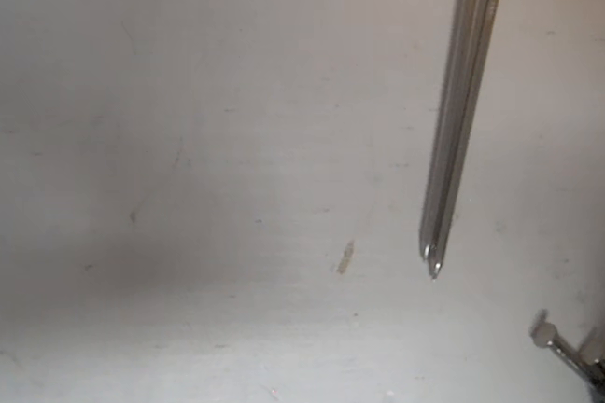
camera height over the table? The camera is at 142 mm.
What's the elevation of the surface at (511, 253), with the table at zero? Its height is 0 mm.
